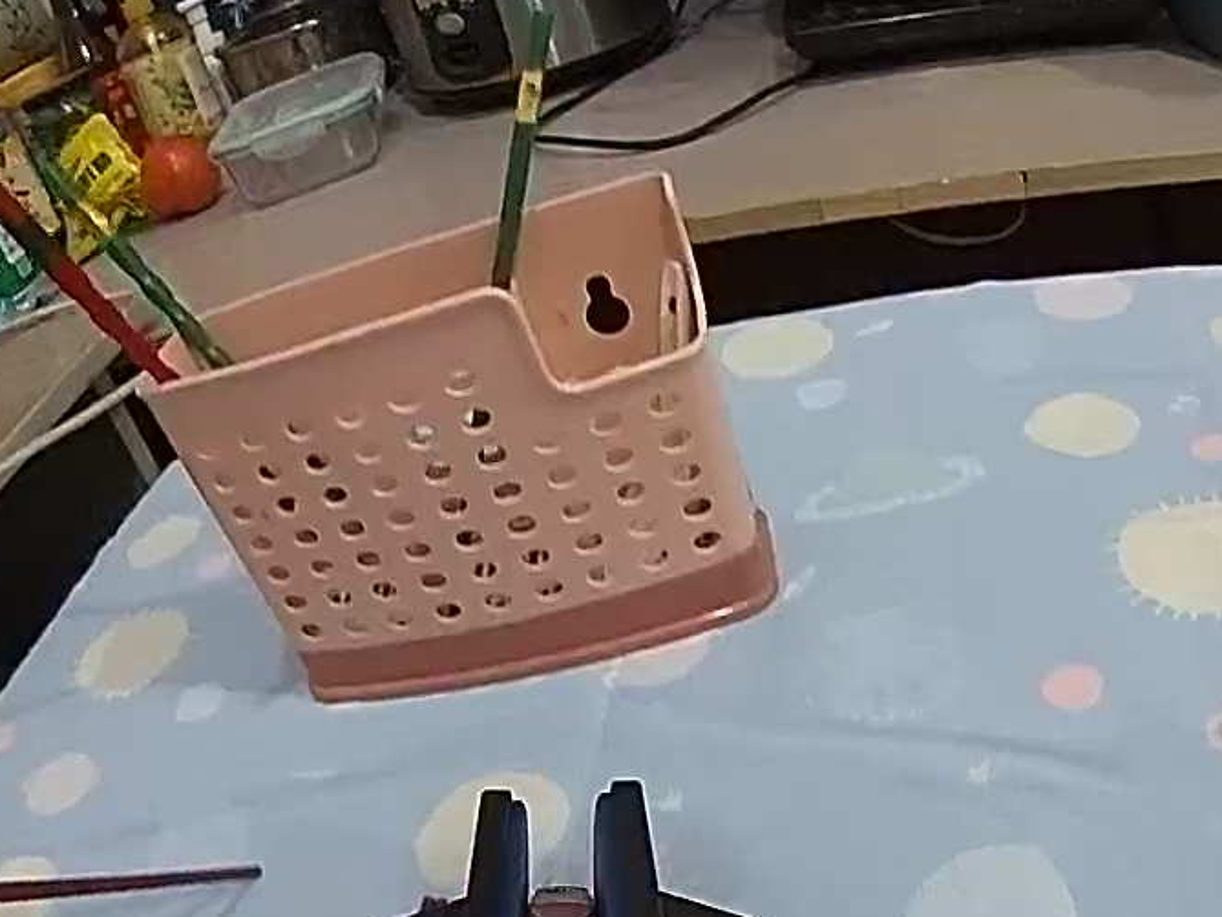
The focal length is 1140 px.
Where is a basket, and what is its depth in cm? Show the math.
Location: (450, 479)
Endpoints: (227, 531), (722, 387)
Apparent span = sqrt((722 - 227)^2 + (531 - 387)^2) = 516 px
Real span ≈ 18.0 cm
Distance from the camera = focal length * real span / apparent span = 1140 * 18.0 / 516 = 39.8 cm
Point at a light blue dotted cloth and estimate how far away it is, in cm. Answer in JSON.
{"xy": [1180, 726], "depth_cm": 29.7}
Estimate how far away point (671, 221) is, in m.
0.36
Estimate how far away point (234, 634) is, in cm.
49.4
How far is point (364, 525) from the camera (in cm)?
38.3
